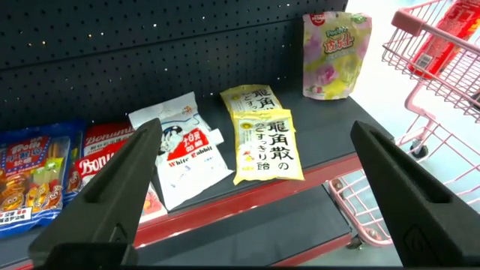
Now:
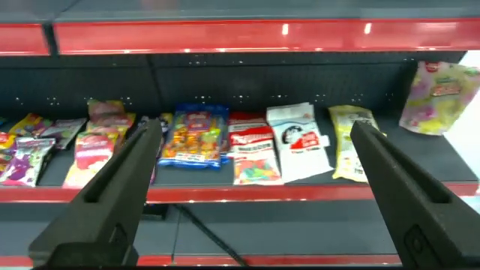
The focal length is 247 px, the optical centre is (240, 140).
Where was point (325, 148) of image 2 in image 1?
[218, 146]
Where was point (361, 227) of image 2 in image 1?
[297, 220]
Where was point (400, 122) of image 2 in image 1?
[304, 92]
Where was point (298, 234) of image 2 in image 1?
[229, 253]
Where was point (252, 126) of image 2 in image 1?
[115, 141]
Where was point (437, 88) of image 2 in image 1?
[329, 43]
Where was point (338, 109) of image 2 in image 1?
[231, 93]
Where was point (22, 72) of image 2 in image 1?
out of view
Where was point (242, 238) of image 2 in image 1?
out of view
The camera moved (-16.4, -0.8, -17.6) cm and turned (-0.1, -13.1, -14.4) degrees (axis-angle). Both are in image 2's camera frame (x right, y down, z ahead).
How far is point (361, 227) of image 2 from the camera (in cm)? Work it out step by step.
In image 1: (297, 220)
Lens distortion: small
Without the rotation = (297, 220) rotated by (0.1, 13.1, 14.4) degrees = (336, 245)
Parallax in x = 336 - 361 = -25 px
Pixels from centre = 336 - 240 = 96 px
Depth = (focal length * move right - pixels from centre * move ahead) / parallax = (247 * (-16.4) - 96 * (-17.6)) / (-25) = (-4050.8 - (-1689.6)) / (-25) = -2361.2 / (-25) = 94.4 cm
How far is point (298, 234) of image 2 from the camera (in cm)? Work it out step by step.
In image 1: (229, 253)
Lens distortion: small
Without the rotation = (229, 253) rotated by (0.1, 13.1, 14.4) degrees = (257, 254)
Parallax in x = 257 - 298 = -41 px
Pixels from centre = 257 - 240 = 17 px
Depth = (focal length * move right - pixels from centre * move ahead) / parallax = (247 * (-16.4) - 17 * (-17.6)) / (-41) = (-4050.8 - (-299.2)) / (-41) = -3751.6 / (-41) = 91.5 cm
